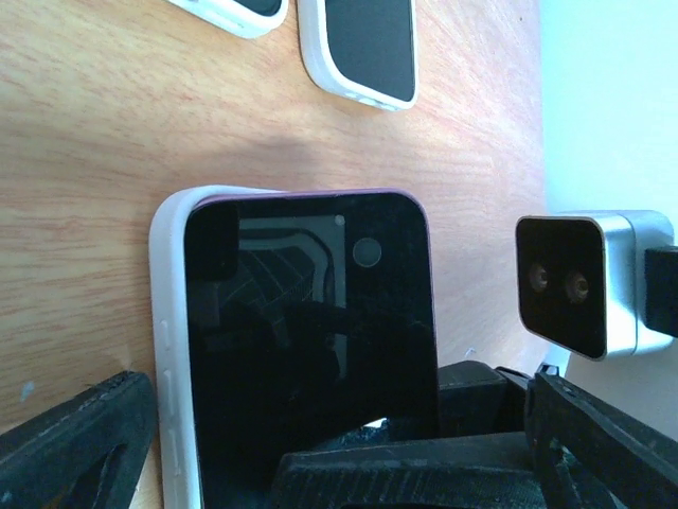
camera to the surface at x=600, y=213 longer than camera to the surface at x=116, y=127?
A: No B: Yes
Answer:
B
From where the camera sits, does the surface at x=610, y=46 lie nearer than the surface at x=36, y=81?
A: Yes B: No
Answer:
B
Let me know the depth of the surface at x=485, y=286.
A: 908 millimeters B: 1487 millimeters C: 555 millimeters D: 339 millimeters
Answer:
D
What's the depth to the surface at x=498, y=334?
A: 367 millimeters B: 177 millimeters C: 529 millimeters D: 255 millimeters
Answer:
A
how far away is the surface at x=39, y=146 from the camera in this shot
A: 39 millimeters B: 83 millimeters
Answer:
B
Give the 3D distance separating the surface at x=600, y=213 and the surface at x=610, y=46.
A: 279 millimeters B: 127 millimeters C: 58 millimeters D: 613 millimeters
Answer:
D
